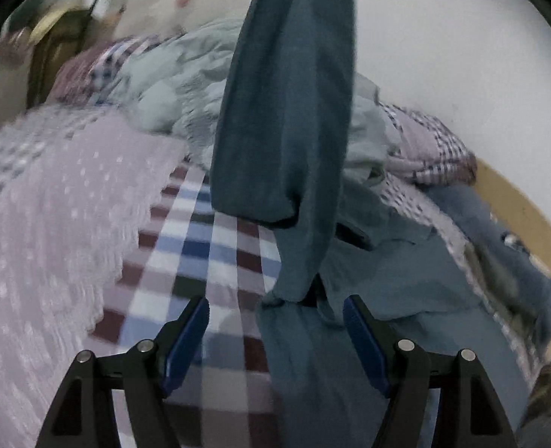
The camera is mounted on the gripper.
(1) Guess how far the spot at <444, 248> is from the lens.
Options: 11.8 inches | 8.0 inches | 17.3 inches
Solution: 17.3 inches
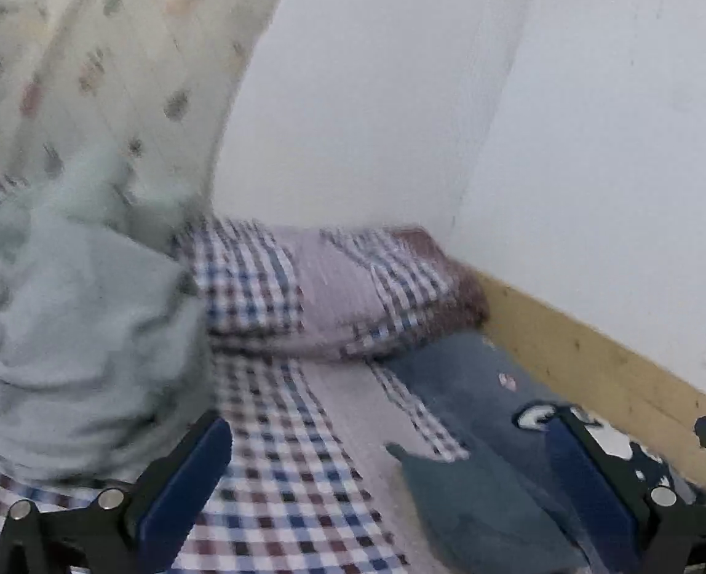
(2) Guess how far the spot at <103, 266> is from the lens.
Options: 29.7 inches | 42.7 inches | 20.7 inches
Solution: 20.7 inches
